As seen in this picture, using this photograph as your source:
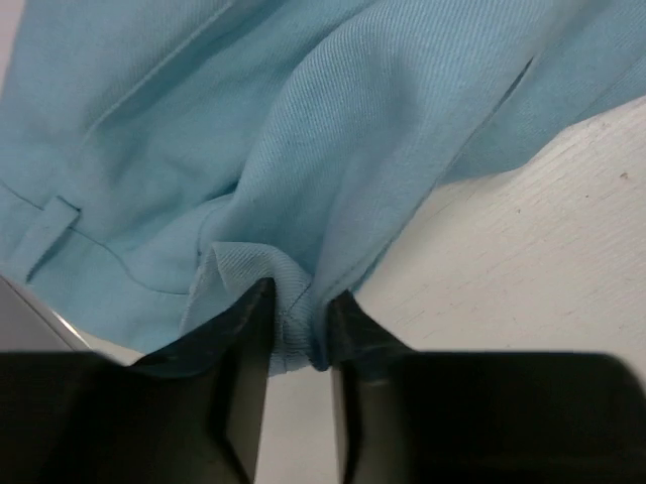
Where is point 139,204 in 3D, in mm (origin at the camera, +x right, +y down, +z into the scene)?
(-91, -22, 205)

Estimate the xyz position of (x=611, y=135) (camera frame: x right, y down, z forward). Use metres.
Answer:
(0.134, -0.050, 0.178)

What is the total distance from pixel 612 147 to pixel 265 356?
179 mm

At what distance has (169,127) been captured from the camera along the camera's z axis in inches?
7.44

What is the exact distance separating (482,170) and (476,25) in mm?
77

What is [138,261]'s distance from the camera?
217 millimetres

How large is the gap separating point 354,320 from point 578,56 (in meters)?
0.144

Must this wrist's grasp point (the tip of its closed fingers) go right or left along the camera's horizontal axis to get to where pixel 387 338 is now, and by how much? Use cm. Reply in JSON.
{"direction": "right", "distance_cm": 2.2}

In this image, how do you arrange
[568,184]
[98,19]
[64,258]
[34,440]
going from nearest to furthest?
1. [34,440]
2. [98,19]
3. [568,184]
4. [64,258]

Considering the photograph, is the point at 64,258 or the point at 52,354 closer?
the point at 52,354

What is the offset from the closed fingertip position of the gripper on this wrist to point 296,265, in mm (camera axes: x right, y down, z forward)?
(-2, -9, -3)

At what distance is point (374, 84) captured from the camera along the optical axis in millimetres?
142

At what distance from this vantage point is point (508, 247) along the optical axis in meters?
0.199

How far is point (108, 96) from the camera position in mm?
167

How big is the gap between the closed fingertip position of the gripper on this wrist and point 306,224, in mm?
39

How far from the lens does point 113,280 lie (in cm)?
22.5

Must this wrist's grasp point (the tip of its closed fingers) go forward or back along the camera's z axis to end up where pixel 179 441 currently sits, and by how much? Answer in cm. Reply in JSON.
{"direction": "back", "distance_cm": 9.1}

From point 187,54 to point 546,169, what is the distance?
169 mm

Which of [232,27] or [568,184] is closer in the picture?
[232,27]

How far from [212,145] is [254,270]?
0.074m

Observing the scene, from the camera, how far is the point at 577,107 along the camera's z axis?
164mm

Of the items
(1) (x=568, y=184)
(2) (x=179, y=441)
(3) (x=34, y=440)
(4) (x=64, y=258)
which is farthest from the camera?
(4) (x=64, y=258)

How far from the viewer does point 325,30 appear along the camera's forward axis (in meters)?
0.164

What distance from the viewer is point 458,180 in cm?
19.2

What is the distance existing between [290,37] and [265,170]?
5.9cm

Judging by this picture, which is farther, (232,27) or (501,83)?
(232,27)

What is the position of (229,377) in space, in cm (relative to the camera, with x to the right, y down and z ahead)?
(-1.7, 2.6, 7.8)
